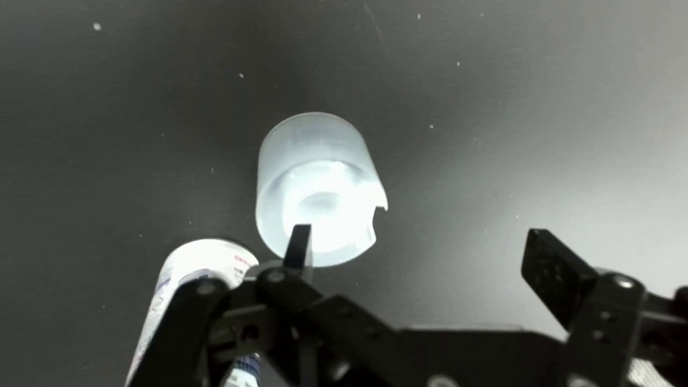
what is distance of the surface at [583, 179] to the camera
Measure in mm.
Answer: 256 mm
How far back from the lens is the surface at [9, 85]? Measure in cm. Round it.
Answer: 17 cm
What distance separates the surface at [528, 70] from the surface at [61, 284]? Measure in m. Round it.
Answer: 0.29 m
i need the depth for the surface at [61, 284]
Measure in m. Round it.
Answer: 0.24 m
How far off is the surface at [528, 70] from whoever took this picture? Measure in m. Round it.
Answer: 0.21 m
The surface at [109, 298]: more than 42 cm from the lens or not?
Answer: no
